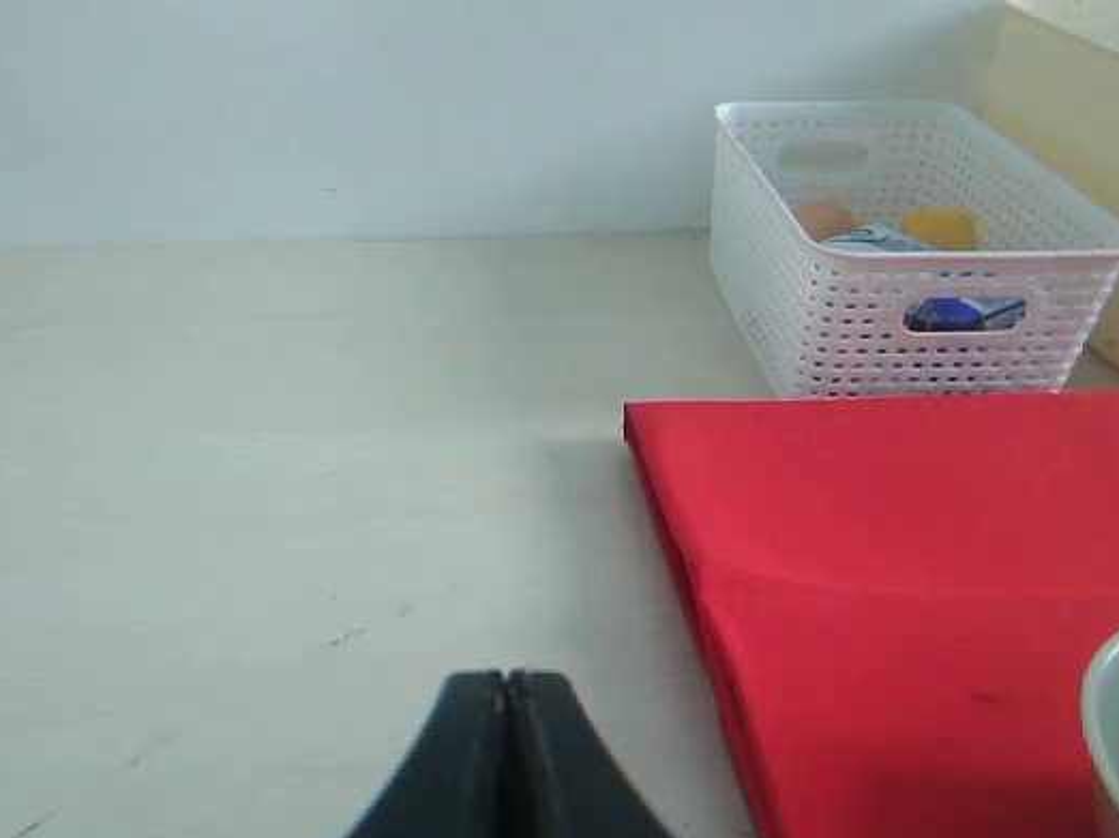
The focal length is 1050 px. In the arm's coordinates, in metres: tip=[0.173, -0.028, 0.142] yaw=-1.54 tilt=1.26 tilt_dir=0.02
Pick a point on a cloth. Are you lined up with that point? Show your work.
Cloth: pixel (894, 558)
Where the gripper would land if it went straight down: below the picture
Error right in the picture ≈ 0.148 m
Error up in the picture ≈ 0.218 m
Picture right, in the arm's axes = (cos(yaw), sin(yaw)) = (cos(-1.54), sin(-1.54)) = (0.031, -1.000)
Picture up, in the arm's axes = (-sin(yaw), cos(yaw)) = (1.000, 0.031)
Move = error right · picture right + error up · picture up = 0.148 · (0.031, -1.000) + 0.218 · (1.000, 0.031) = (0.223, -0.141) m
Target = tip + move = (0.173, -0.028) + (0.223, -0.141) = (0.396, -0.169) m
Distance to move = √(0.223² + (-0.141)²) = 0.264 m
Lined up (within 0.02 m)? 0.264 ≥ 0.02, so no
